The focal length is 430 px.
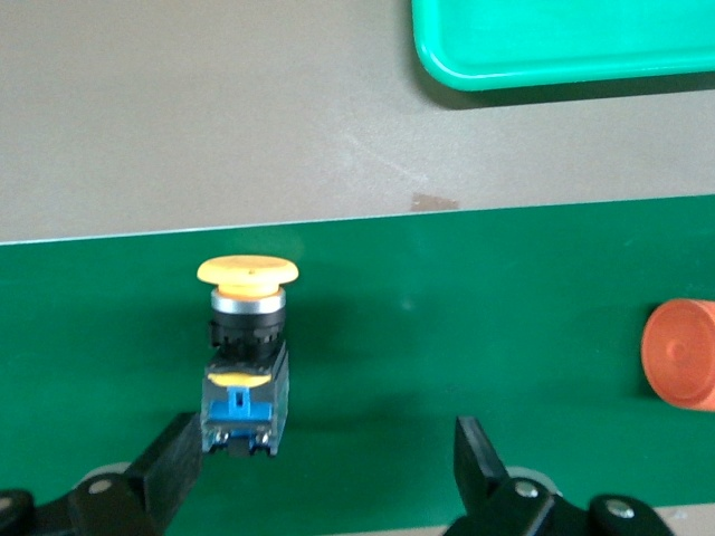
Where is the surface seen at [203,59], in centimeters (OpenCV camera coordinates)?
(-9.2, -12.4, 25.3)

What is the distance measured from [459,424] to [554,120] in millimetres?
204

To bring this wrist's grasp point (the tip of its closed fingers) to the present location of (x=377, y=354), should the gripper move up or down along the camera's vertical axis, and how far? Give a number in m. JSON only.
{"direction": "up", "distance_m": 0.021}

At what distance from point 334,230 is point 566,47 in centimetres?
18.9

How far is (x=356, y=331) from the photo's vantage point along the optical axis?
0.641 ft

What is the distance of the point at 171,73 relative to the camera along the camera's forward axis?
0.832 feet

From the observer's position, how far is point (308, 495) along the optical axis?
0.660 ft

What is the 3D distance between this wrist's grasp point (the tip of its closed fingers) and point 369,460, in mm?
49

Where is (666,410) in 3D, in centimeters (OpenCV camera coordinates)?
(14.5, 6.7, 20.3)

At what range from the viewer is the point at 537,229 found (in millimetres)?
194

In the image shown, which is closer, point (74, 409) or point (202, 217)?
point (74, 409)

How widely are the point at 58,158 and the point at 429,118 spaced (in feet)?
0.73

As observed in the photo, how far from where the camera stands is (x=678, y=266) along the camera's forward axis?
0.647 feet

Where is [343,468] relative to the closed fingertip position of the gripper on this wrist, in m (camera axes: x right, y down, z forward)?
(0.003, 0.033, 0.037)

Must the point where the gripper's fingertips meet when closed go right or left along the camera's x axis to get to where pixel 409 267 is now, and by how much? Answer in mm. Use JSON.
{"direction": "right", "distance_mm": 33}

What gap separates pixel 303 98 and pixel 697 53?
0.749ft

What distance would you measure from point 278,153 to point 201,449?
0.17 meters

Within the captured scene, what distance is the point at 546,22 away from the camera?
0.836 ft

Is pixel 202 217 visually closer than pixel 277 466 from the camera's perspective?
No

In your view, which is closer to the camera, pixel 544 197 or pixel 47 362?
pixel 47 362

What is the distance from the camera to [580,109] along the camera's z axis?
0.26 meters

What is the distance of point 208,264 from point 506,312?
133 millimetres

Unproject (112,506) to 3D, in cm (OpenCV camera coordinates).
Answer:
(-5.7, 5.4, 9.8)

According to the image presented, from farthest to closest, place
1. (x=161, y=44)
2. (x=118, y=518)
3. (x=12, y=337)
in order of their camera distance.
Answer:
(x=161, y=44), (x=12, y=337), (x=118, y=518)

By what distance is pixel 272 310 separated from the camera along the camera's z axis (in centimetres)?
16.3

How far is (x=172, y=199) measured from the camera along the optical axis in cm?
26.0

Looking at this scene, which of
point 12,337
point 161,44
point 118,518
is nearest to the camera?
point 118,518
